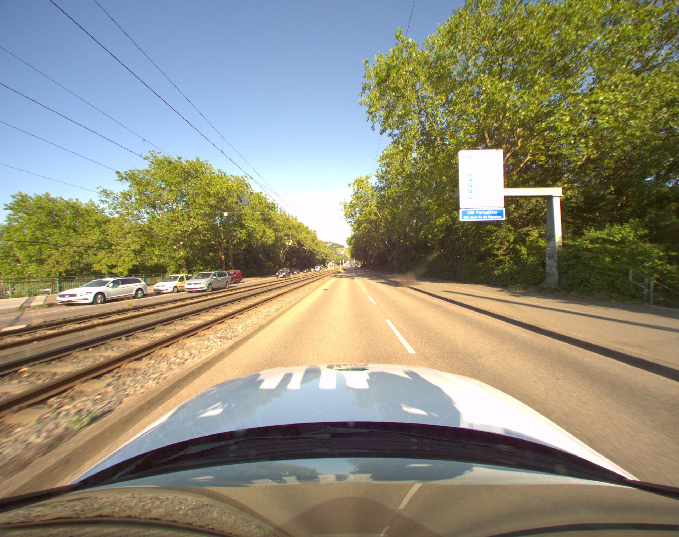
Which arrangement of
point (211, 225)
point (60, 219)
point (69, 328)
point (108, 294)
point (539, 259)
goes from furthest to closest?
point (60, 219), point (211, 225), point (108, 294), point (539, 259), point (69, 328)

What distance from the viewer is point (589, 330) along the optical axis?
524cm

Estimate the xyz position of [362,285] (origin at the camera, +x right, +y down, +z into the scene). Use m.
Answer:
(1.46, 1.47, 20.34)

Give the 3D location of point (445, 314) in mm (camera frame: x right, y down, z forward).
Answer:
(3184, 1475, 8006)

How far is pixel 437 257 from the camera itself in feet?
89.7

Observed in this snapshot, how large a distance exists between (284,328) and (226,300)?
217 inches

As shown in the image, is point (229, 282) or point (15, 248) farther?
point (15, 248)

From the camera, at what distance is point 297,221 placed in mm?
78522

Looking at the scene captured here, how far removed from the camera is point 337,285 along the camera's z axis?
845 inches

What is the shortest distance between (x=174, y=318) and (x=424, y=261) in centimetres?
2798

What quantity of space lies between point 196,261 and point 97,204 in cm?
3238

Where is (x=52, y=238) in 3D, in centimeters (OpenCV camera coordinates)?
(-4633, -441, 4031)

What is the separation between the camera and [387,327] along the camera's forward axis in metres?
6.35

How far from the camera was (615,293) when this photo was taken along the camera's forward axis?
340 inches

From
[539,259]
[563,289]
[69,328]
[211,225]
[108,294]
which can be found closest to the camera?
[69,328]

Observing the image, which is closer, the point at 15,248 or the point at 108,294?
the point at 108,294

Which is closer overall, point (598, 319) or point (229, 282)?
point (598, 319)

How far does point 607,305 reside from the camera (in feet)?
26.1

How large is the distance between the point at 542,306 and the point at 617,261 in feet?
11.4

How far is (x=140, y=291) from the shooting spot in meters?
17.4

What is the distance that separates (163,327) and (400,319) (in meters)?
6.29

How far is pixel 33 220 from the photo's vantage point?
130 ft

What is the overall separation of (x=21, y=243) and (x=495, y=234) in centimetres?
6213
